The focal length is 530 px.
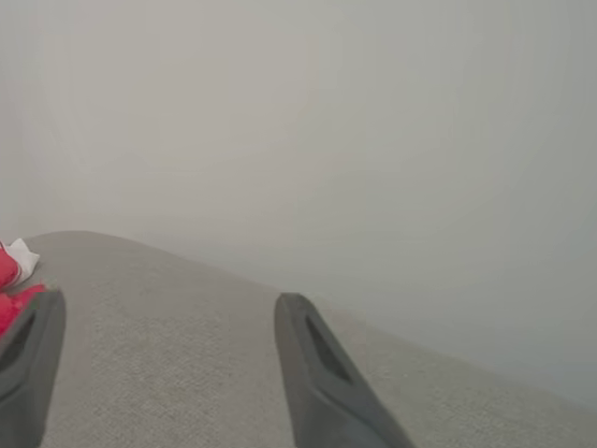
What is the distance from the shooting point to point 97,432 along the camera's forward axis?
0.293 metres

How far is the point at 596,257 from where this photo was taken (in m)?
0.428

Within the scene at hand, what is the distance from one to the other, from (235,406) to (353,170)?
0.239 m

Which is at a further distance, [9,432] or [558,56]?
[558,56]

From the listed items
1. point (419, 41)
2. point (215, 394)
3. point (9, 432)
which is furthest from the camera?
point (419, 41)

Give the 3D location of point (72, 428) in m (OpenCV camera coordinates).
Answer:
(-0.131, 0.122, 0.294)

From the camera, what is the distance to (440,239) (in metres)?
0.472

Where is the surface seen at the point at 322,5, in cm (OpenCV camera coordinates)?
(1.8, -17.7, 44.6)

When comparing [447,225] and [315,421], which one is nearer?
[315,421]

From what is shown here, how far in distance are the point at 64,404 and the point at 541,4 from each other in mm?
404

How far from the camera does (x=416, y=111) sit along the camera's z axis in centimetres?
44.7

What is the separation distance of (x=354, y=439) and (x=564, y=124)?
38.7cm

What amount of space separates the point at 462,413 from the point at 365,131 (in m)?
0.228

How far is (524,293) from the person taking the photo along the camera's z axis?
0.456 meters

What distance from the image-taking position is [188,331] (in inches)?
15.55

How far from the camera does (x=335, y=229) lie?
1.683 ft

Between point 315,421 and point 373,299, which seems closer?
point 315,421

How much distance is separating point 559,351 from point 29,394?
1.490 feet

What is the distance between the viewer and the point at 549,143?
41.6 centimetres

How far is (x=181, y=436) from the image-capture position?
0.297 meters

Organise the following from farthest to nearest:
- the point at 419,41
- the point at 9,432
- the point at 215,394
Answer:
the point at 419,41 → the point at 215,394 → the point at 9,432

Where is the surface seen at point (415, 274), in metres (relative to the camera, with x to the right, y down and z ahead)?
(0.094, 0.043, 0.492)

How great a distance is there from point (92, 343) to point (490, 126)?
13.03 inches
